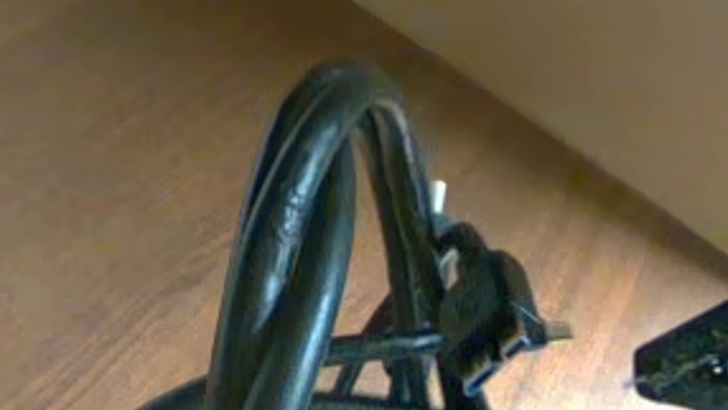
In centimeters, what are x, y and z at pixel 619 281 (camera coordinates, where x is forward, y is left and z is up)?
(80.4, -23.2, -7.1)

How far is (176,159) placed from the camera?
0.68 meters

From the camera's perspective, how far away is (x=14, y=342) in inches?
20.39

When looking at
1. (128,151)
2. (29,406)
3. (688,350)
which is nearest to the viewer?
(688,350)

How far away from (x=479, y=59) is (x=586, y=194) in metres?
0.18

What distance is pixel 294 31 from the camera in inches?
33.73

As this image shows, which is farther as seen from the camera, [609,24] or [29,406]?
[609,24]

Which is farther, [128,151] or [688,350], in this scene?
[128,151]

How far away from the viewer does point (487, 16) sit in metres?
0.88

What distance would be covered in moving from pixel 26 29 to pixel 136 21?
107 mm

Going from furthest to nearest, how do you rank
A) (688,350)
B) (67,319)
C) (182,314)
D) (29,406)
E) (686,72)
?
(686,72) → (182,314) → (67,319) → (29,406) → (688,350)

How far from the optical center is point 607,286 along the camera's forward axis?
2.597ft

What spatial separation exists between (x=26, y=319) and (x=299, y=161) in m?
0.51

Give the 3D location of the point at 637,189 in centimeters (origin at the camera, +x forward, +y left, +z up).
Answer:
(90.6, -27.8, 1.5)

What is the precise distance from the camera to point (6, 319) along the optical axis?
52.6 centimetres

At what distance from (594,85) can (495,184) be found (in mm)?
151

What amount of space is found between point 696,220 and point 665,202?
0.111 feet

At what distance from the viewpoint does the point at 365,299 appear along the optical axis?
65.5 centimetres

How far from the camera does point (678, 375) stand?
24.2cm

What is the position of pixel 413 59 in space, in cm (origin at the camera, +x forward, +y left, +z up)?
(90.8, -4.9, 15.5)

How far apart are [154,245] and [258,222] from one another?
0.55 metres

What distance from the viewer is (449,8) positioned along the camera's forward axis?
897mm

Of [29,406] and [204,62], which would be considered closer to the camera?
[29,406]
